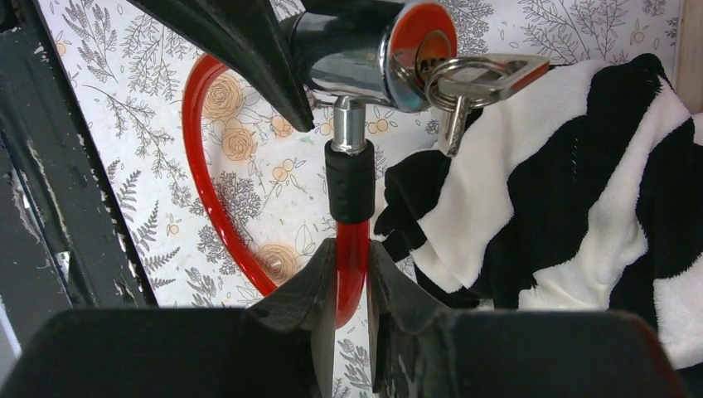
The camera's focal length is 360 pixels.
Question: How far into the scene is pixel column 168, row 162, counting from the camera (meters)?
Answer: Roughly 0.296m.

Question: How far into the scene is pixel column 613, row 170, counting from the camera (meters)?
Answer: Roughly 0.188m.

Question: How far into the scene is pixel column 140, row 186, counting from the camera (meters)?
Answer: Roughly 0.298m.

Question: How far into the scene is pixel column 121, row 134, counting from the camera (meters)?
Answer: Roughly 0.296m.

